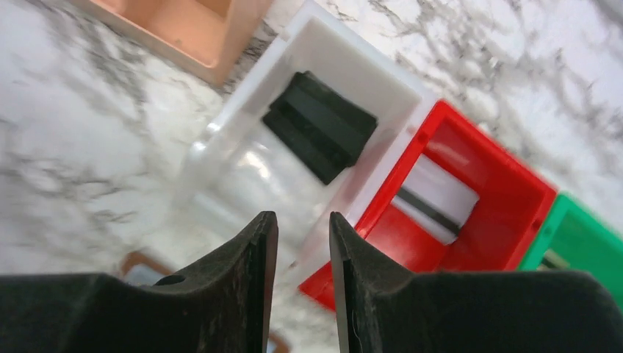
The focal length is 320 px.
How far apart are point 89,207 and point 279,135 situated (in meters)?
0.171

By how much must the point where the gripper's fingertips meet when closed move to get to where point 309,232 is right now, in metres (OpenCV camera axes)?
(0.002, 0.030, 0.140)

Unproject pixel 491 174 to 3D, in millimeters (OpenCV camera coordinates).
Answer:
(149, -3, 264)

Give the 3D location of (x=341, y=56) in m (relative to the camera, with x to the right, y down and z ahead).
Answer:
(0.021, -0.093, 0.245)

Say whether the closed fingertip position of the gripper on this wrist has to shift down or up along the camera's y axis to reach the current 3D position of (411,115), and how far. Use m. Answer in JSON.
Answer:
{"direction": "up", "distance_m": 0.064}

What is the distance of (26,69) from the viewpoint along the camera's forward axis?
26.5cm

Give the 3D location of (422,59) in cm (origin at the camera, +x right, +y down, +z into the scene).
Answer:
(11.0, -12.0, 32.0)

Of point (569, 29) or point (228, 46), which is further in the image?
point (569, 29)

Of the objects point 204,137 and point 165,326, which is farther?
point 204,137

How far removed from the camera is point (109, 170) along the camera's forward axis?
26.9 cm

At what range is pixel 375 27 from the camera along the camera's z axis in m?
0.315

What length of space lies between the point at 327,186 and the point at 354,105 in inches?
3.18

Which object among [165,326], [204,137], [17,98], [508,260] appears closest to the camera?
[165,326]

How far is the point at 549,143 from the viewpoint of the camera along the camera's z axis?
0.337 m

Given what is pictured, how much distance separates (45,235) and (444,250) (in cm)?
35.1

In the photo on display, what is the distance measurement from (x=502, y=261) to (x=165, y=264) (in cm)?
27.1

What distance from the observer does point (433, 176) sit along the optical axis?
0.311 m

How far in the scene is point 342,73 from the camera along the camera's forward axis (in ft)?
0.873

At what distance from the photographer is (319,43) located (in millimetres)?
246

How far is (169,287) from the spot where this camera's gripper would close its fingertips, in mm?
88

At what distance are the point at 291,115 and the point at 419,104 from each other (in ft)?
0.380

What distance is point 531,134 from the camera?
0.334 meters

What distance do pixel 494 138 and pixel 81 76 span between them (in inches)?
15.47

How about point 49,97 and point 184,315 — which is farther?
point 49,97

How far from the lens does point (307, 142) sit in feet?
0.963

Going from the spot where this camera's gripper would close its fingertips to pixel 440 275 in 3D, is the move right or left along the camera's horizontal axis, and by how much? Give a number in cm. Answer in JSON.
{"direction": "right", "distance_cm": 1.9}

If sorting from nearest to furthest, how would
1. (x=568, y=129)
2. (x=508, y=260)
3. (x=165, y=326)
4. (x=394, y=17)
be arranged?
(x=165, y=326)
(x=508, y=260)
(x=394, y=17)
(x=568, y=129)
